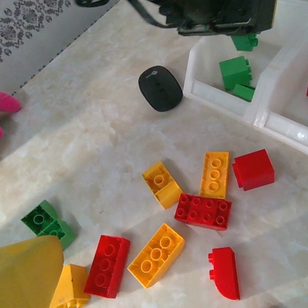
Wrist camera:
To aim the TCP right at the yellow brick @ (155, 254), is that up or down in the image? Down.
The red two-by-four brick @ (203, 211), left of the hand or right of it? Right.
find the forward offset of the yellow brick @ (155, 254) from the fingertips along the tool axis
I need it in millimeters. 150 millimeters.
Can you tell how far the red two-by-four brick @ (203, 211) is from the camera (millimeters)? 307 millimeters.
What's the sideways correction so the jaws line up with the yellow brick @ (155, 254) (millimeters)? Left by 41 millimeters.
